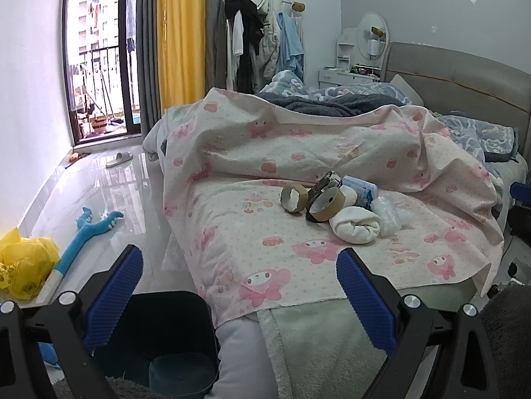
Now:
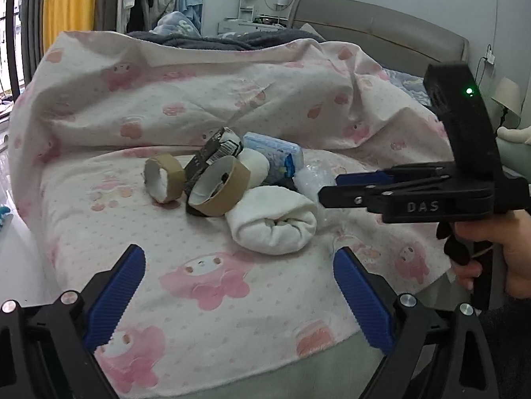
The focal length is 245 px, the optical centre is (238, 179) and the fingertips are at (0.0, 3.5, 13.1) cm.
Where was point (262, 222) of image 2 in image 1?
[349, 223]
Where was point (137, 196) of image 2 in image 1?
[275, 207]
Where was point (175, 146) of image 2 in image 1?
[297, 181]
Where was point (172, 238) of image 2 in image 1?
[298, 229]
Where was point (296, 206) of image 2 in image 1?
[368, 217]
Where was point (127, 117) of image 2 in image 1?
[266, 158]
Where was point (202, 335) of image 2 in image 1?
[311, 273]
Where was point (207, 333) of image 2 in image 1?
[314, 273]
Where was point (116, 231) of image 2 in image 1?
[263, 223]
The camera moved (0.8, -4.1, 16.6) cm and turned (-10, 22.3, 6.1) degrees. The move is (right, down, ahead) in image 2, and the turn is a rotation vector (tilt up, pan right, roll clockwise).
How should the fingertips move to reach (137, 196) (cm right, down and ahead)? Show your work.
Same point in image 1: (275, 207)
Lens distortion: too large to triangulate
Estimated depth ≈ 23.6 cm
Right of the camera ≈ -10.4 cm
Down from the camera ≈ 1.7 cm
Offset = (right, down, depth) − fingertips = (-10.4, 1.7, 23.6) − (0.0, 3.5, 13.1) = (-10.4, -1.8, 10.5) cm
Would the fingertips close on that exact spot? no
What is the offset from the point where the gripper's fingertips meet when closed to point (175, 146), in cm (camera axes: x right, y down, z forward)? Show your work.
Same point in image 1: (297, 181)
Lens distortion: too large to triangulate
Estimated depth ≈ 32.4 cm
Right of the camera ≈ -8.5 cm
Down from the camera ≈ -4.6 cm
Offset = (right, down, depth) − fingertips = (-8.5, -4.6, 32.4) − (0.0, 3.5, 13.1) = (-8.5, -8.1, 19.3) cm
Would the fingertips close on that exact spot? no
